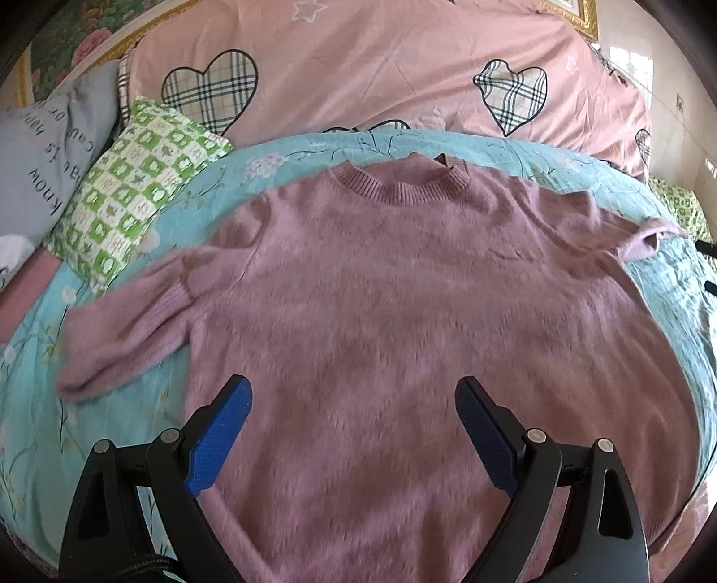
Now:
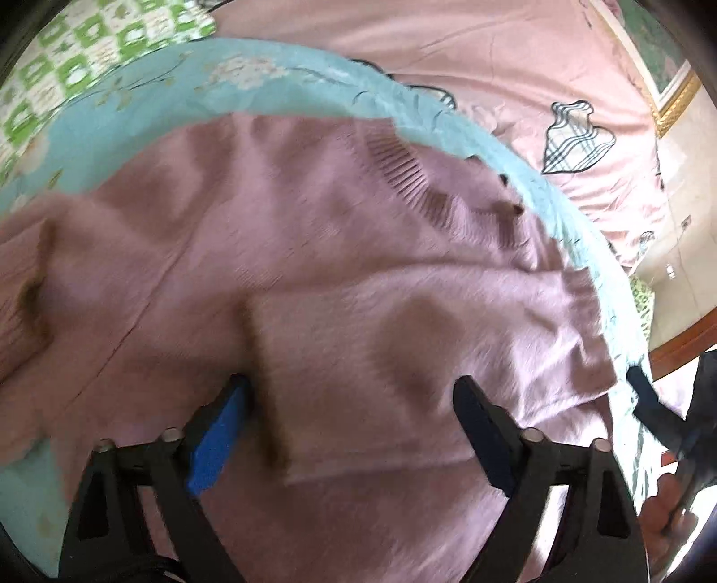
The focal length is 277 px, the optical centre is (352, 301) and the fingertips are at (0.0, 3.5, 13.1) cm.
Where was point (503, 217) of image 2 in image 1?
[441, 179]
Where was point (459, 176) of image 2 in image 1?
[399, 170]
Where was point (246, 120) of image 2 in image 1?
[273, 191]
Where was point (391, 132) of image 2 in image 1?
[350, 166]
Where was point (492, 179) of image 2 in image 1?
[422, 160]
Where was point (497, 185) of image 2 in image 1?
[427, 162]
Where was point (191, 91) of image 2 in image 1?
[238, 187]
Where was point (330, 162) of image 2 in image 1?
[322, 195]
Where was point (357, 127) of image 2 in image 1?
[331, 172]
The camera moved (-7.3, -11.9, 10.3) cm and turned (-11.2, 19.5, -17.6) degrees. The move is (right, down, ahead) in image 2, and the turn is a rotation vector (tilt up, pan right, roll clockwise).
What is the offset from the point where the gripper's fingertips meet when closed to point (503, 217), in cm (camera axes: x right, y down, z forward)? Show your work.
Match in image 1: (441, 179)
Lens distortion: noticeable, but triangulation still works here
Without the rotation = (441, 179) rotated by (11.2, -19.5, 17.6) degrees = (390, 141)
Disparity in x = 390 - 503 = -113 px
Pixels from centre = 390 - 352 = 38 px
Depth = (focal length · move right - pixels from centre · move ahead) / disparity = (277 · (-7.3) - 38 · 10.3) / (-113) = (-2022.1 - 391.4) / (-113) = -2413.5 / (-113) = 21.4 cm
Right of the camera ≈ 13.5 cm
Down from the camera ≈ -7.5 cm
Offset = (right, down, depth) - fingertips = (13.5, -7.5, 21.4) - (0.0, 3.5, 13.1) = (13.5, -11.0, 8.3) cm
Between the fingers? no
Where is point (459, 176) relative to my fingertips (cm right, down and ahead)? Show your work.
Match in image 1: (399, 170)
Lens distortion: noticeable, but triangulation still works here
Without the rotation = (399, 170) rotated by (11.2, -19.5, 17.6) degrees = (355, 109)
Disparity in x = 355 - 459 = -104 px
Pixels from centre = 355 - 352 = 3 px
Depth = (focal length · move right - pixels from centre · move ahead) / disparity = (277 · (-7.3) - 3 · 10.3) / (-104) = (-2022.1 - 30.9) / (-104) = -2053 / (-104) = 19.7 cm
Right of the camera ≈ 8.7 cm
Down from the camera ≈ -10.2 cm
Offset = (right, down, depth) - fingertips = (8.7, -10.2, 19.7) - (0.0, 3.5, 13.1) = (8.7, -13.7, 6.6) cm
Between the fingers? no
